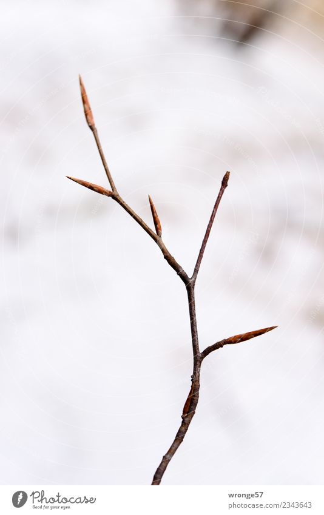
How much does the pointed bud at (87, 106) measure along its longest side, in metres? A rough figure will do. 0.02 m
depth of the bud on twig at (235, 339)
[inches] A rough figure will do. 9 in
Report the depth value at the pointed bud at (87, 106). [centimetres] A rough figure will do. 22 cm
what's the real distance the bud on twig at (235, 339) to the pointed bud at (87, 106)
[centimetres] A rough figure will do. 10 cm
